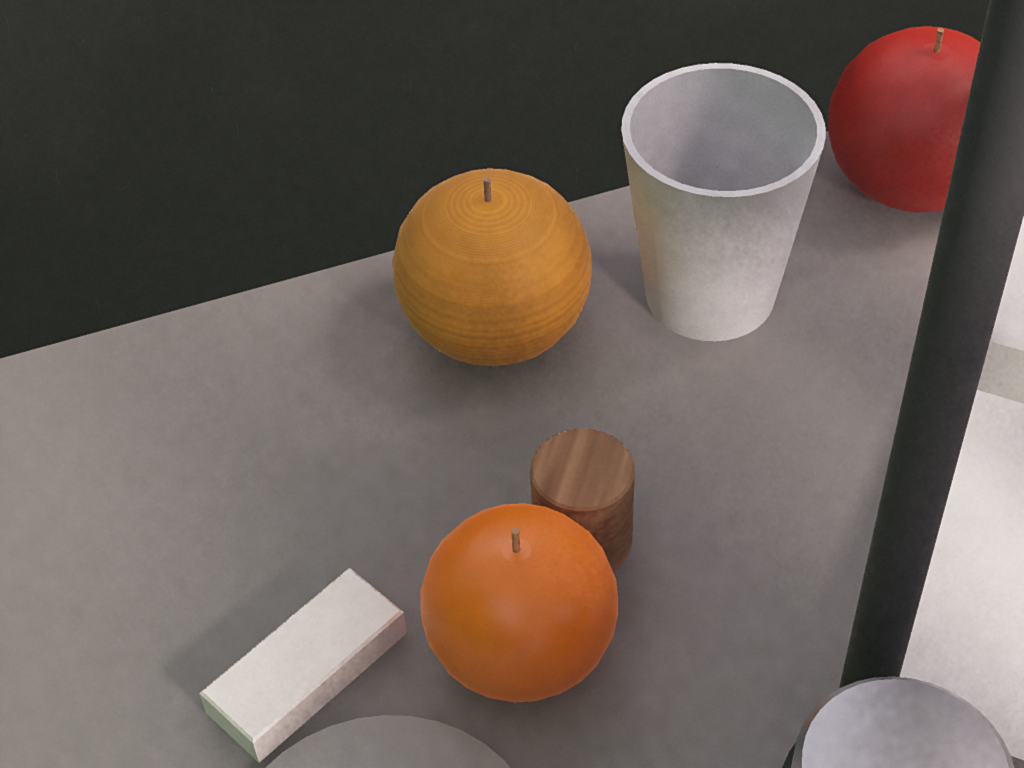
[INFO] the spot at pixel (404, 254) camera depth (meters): 0.619
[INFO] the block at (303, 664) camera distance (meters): 0.550
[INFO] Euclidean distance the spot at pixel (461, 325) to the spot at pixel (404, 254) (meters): 0.035
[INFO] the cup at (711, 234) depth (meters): 0.601
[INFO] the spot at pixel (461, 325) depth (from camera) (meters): 0.610
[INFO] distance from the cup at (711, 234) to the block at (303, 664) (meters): 0.208
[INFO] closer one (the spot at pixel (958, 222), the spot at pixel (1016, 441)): spot at pixel (958, 222)
